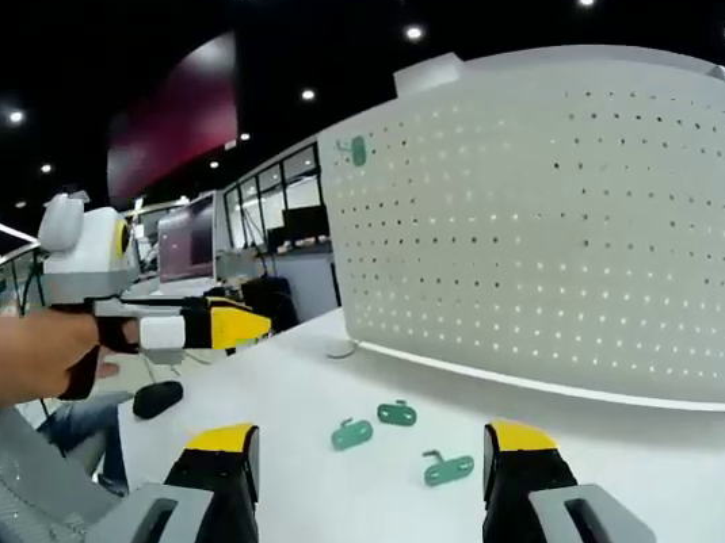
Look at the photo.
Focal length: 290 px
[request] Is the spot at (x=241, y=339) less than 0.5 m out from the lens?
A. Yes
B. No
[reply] A. Yes
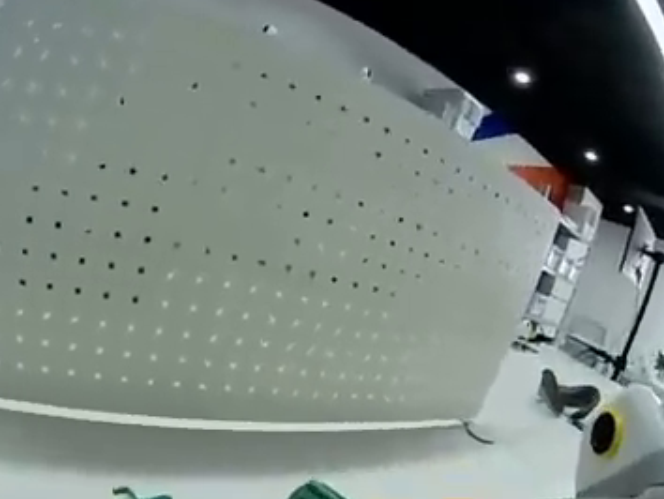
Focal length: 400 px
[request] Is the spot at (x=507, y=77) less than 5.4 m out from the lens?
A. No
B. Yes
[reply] B. Yes
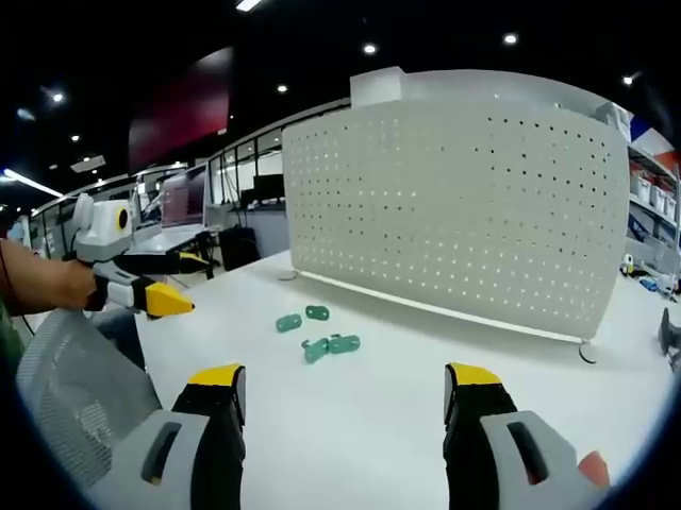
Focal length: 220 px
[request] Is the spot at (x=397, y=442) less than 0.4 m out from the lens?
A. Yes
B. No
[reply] A. Yes
